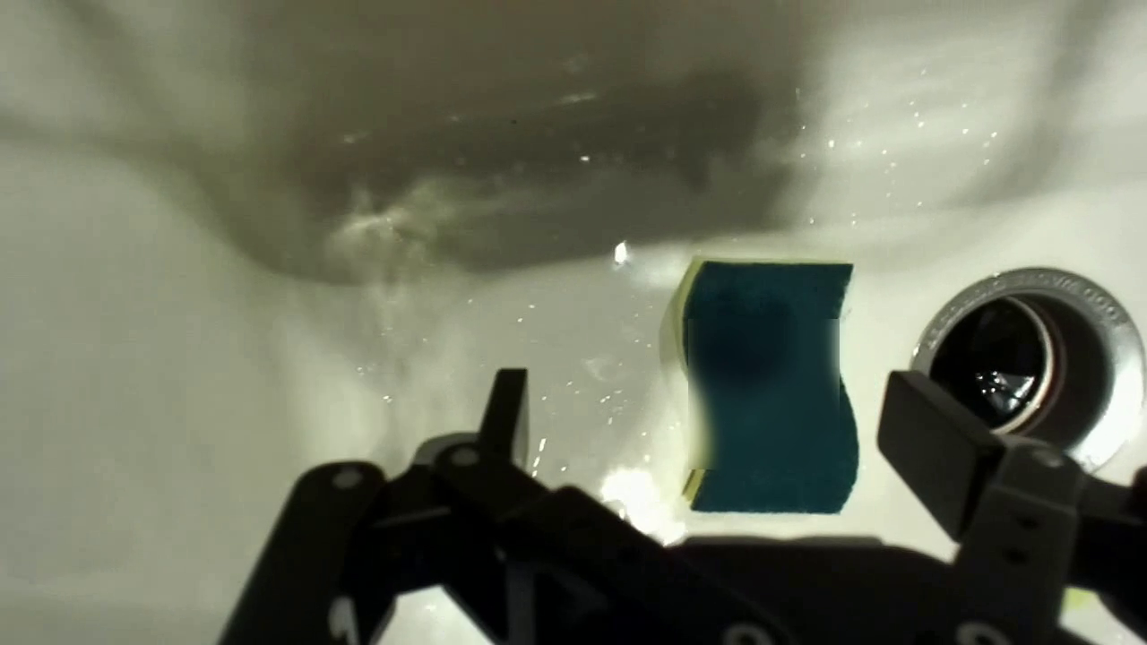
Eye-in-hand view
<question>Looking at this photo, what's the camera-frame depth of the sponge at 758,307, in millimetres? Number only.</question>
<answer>303</answer>
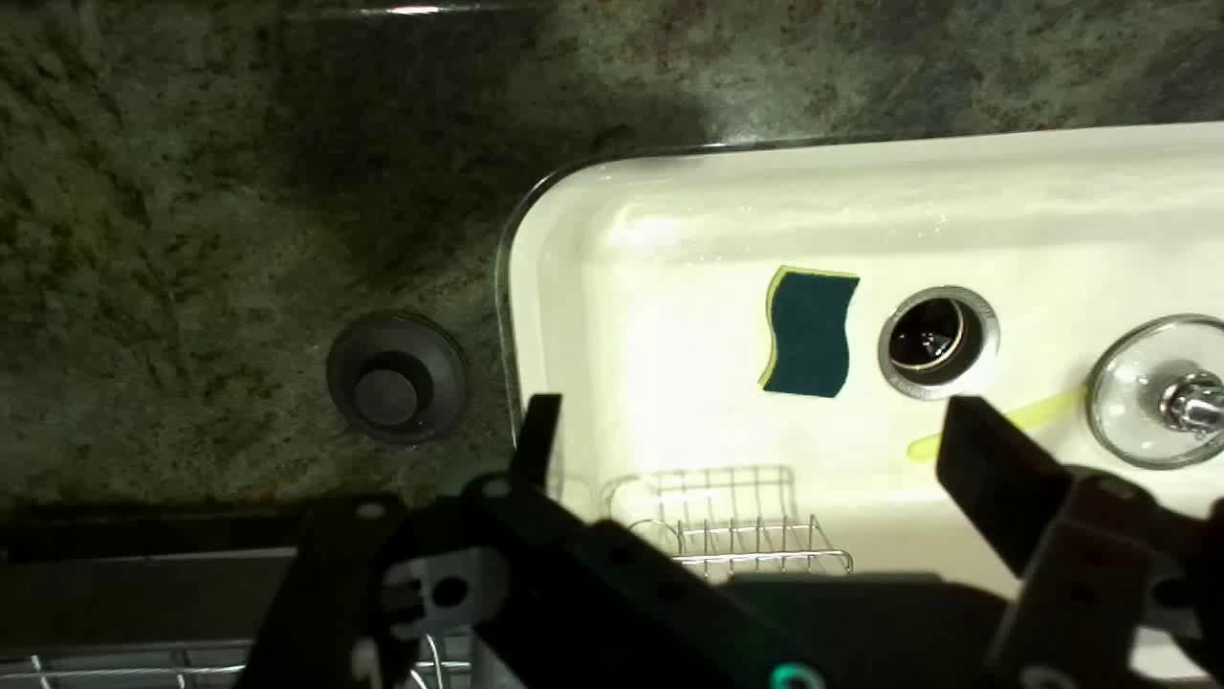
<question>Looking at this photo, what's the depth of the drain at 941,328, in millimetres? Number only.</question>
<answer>661</answer>
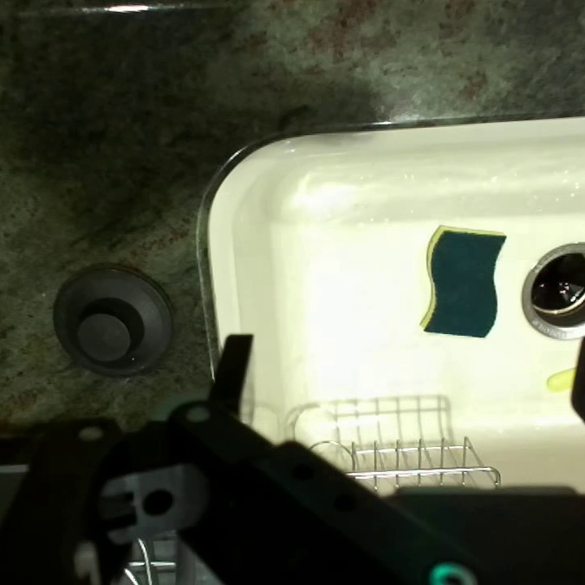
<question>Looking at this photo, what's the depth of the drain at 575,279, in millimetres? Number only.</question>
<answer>661</answer>
